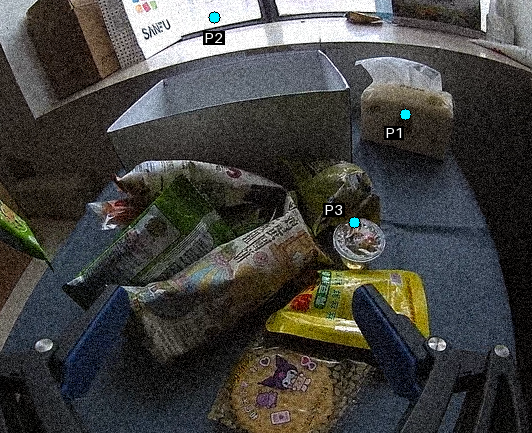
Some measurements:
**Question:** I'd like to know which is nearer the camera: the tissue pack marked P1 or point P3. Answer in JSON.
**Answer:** {"estimate": "point P3"}

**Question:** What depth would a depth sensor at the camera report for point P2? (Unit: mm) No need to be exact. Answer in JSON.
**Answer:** {"estimate_mm": 841}

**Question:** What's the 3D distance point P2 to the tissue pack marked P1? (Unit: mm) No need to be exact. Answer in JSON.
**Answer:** {"estimate_mm": 923}

